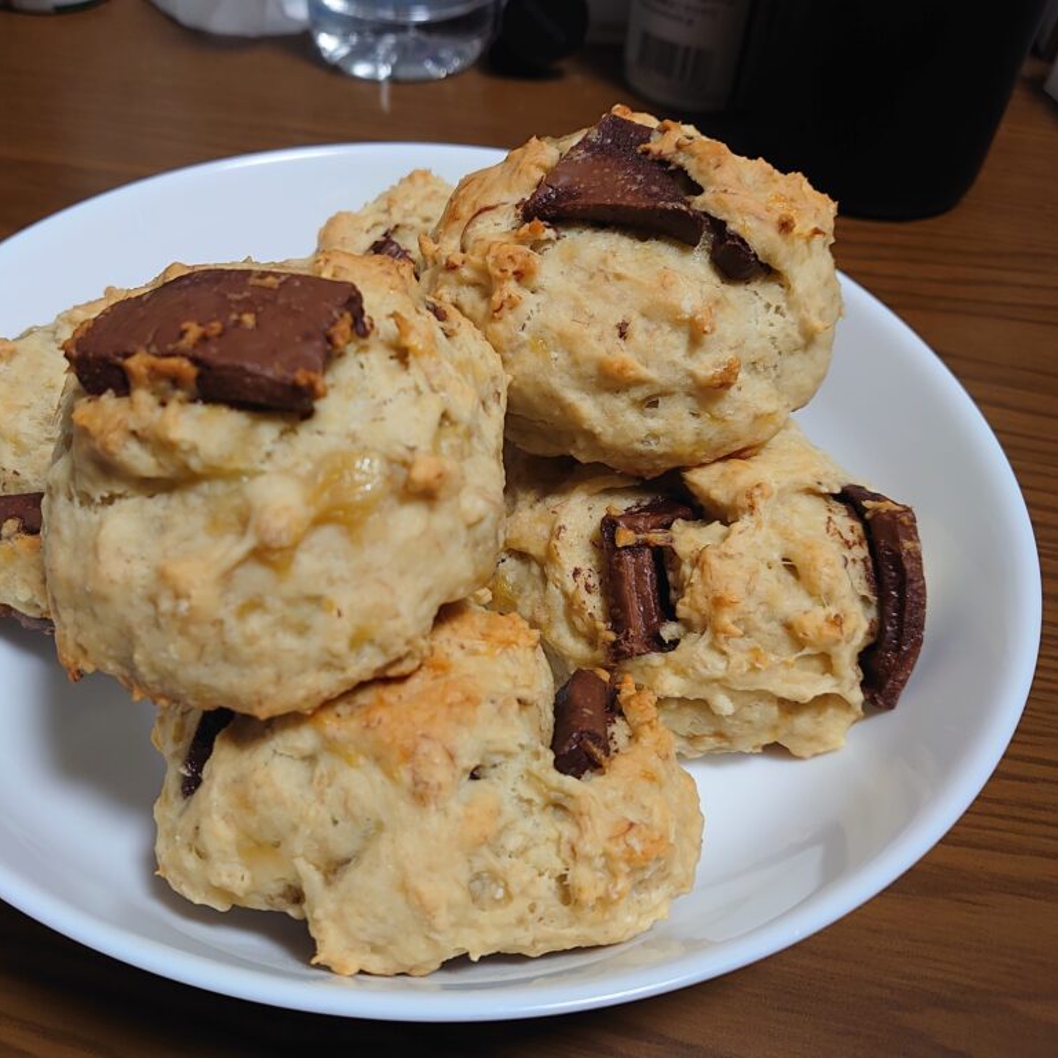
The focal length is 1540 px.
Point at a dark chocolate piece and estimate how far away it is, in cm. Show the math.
Pixel: (225, 336)
Endpoints: (65, 345), (367, 328)
Size in the image = √((367 − 65)² + (345 − 328)²) = 302 px
Physical size ≈ 4.4 cm
Depth = focal length × physical size / size in the image = 1540 × 4.4 / 302 = 22.4 cm
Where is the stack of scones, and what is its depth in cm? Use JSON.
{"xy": [452, 537], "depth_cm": 22.8}
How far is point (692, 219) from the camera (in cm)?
26.1
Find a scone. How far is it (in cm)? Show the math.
Pixel: (437, 810)
Endpoints: (157, 814), (695, 802)
Size in the image = √((695 − 157)² + (814 − 802)²) = 538 px
Physical size ≈ 8.1 cm
Depth = focal length × physical size / size in the image = 1540 × 8.1 / 538 = 23.2 cm
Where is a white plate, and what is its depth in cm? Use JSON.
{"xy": [98, 762], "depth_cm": 27.6}
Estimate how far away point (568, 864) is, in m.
0.230
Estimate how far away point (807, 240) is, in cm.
26.8
